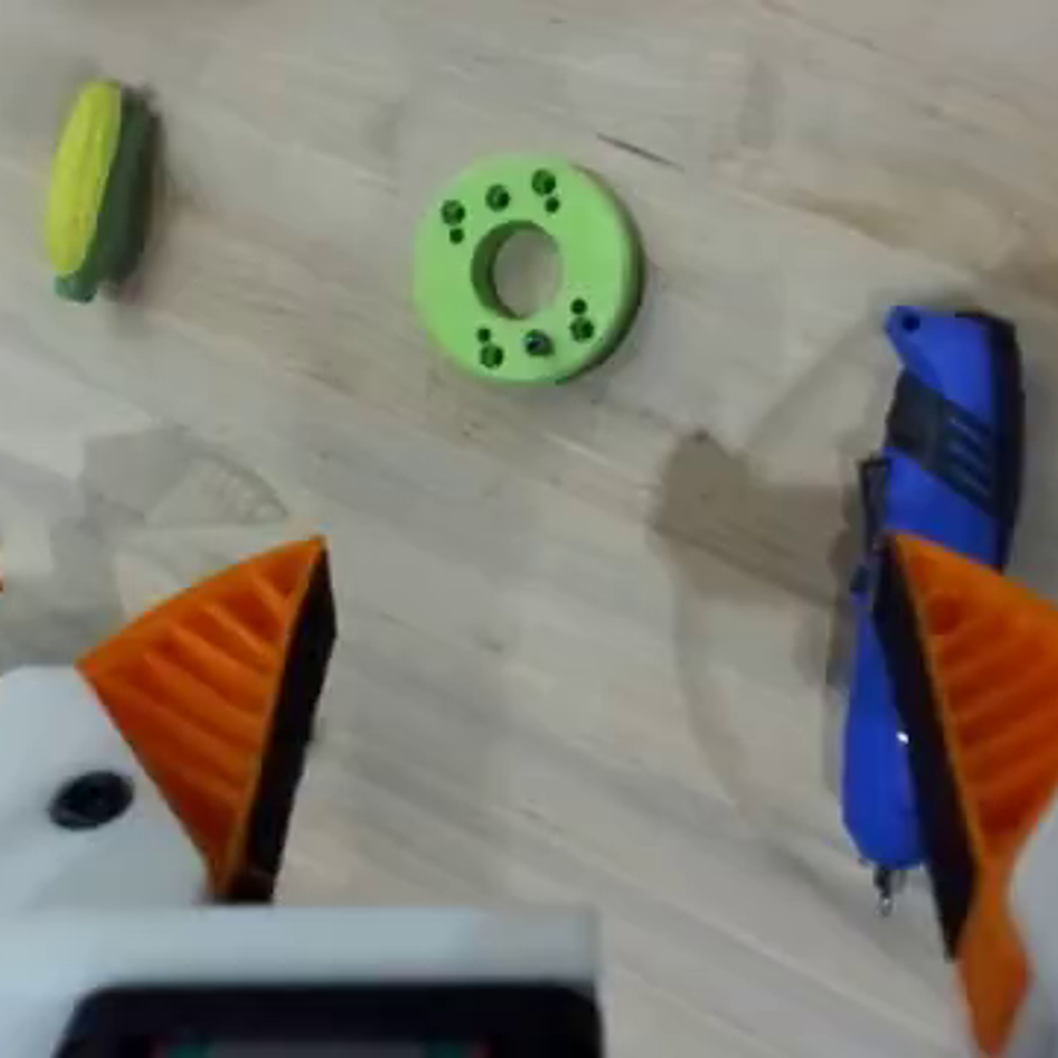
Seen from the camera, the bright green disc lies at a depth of four hundred ten millimetres.
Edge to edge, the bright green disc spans ninety millimetres.
